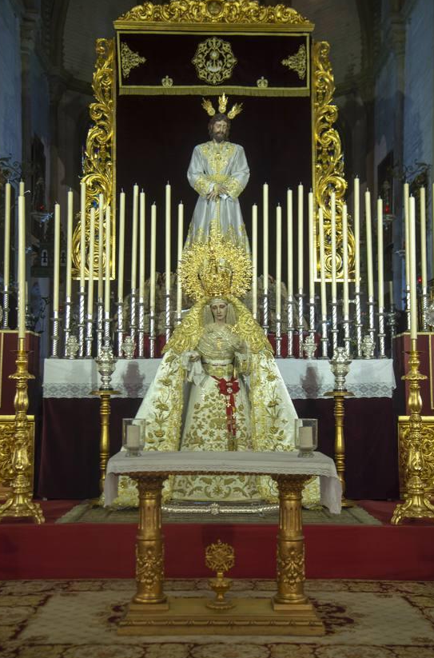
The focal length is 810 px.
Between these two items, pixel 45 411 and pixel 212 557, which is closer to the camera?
pixel 212 557

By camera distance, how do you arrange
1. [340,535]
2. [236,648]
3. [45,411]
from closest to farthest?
[236,648]
[340,535]
[45,411]

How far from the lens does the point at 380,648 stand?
3.77m

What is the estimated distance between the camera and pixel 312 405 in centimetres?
719

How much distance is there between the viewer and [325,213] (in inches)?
372

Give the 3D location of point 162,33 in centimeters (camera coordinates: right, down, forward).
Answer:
(-68, -371, 1024)

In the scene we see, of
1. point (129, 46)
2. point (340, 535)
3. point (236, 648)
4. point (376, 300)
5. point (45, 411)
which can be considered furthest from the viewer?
point (376, 300)

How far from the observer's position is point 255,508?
6.05 metres

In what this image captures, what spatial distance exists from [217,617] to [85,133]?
41.8 ft

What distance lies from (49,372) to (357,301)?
2809mm

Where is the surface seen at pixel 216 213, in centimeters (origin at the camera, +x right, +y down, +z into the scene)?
(-1, -121, 853)

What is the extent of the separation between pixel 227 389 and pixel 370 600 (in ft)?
7.42

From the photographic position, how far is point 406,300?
943 centimetres

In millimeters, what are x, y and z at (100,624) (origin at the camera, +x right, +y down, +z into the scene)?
(-603, 1525, 4178)

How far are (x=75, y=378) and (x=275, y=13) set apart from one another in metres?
5.72

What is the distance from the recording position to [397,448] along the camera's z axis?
23.2 feet

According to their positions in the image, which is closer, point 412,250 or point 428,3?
point 412,250

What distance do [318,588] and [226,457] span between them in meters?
1.21

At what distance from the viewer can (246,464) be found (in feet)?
13.7

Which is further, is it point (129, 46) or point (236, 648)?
point (129, 46)

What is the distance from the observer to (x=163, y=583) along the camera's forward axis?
4614 mm

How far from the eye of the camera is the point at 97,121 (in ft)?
33.2

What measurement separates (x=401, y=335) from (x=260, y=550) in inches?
107
